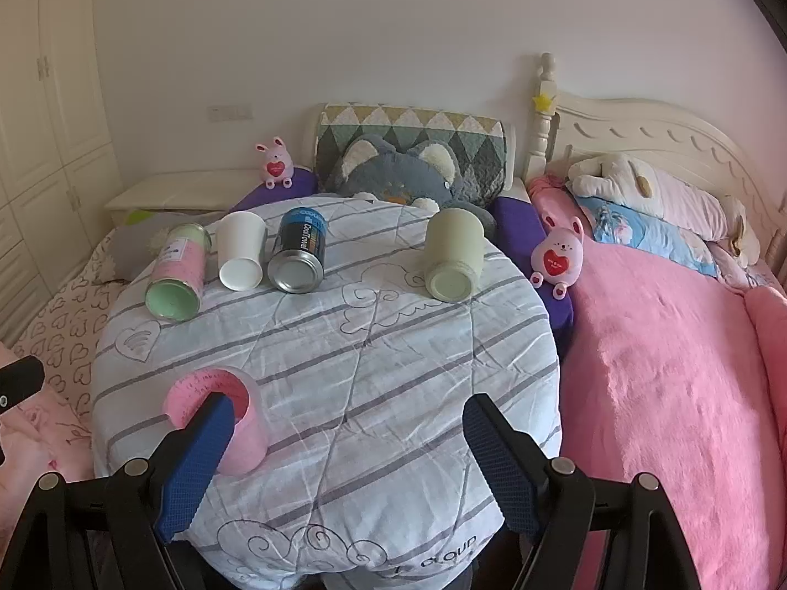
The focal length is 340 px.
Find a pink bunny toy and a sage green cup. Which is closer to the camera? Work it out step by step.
Pink bunny toy: at (559, 254), depth ~ 57.1 cm
Sage green cup: at (451, 259), depth ~ 34.3 cm
Comparison: 34.3 < 57.1
Answer: sage green cup
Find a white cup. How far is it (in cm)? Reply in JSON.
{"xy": [240, 259], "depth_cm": 36.4}
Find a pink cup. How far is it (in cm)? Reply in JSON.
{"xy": [248, 442], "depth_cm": 21.0}
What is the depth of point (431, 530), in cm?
19.8
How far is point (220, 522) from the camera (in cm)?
20.2
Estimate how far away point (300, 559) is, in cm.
19.2
